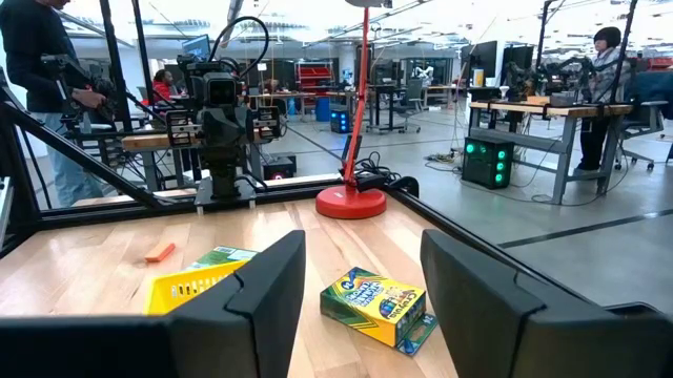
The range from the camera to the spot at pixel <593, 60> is 3106 millimeters.
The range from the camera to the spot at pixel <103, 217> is 670 millimeters.
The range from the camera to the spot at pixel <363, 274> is 419 millimeters.
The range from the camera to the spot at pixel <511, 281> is 71 millimeters.
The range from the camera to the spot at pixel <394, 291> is 381 millimeters.
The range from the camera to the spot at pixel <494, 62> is 4102 millimeters.
